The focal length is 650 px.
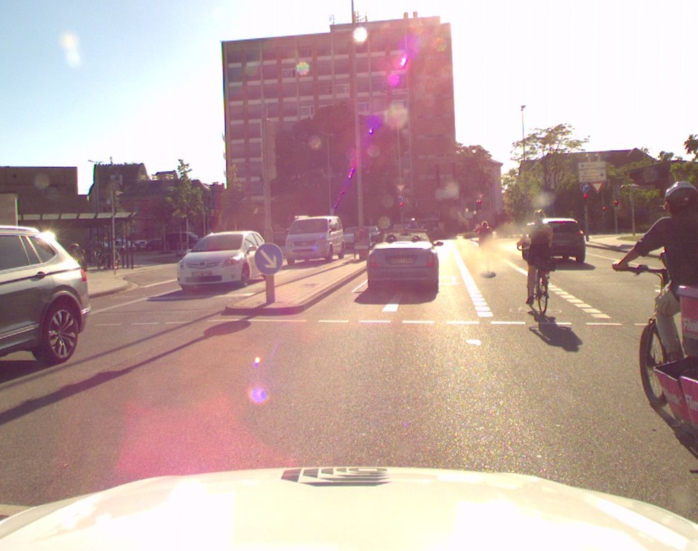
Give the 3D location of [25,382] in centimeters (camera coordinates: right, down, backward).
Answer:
(-340, 109, -673)

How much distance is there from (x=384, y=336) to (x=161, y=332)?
3419 millimetres

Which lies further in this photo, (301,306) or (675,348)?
(301,306)

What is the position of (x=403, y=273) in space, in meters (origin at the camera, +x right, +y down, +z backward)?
(1.13, -0.08, -14.31)

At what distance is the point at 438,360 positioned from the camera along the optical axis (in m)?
7.45

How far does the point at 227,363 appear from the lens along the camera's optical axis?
24.4ft

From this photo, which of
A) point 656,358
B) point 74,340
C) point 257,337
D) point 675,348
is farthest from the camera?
point 257,337

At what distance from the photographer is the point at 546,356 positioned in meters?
7.55

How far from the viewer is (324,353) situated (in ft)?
26.0

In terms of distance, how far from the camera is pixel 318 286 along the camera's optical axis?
49.1 feet

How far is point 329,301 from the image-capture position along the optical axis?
1328cm

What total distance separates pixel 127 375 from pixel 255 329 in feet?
10.5

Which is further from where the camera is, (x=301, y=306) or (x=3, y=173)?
(x=3, y=173)

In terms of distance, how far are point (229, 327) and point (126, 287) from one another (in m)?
9.46

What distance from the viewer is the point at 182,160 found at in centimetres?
3815

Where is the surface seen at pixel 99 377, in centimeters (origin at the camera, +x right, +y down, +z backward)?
(-268, 105, -686)

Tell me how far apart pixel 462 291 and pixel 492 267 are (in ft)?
25.5

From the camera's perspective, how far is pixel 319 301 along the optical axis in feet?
42.4

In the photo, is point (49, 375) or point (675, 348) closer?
point (675, 348)

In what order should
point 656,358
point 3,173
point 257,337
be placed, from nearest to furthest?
point 656,358 < point 257,337 < point 3,173

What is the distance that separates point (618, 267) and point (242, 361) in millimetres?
4270

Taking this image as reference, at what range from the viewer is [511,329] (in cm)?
954

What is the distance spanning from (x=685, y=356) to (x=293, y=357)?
14.2ft
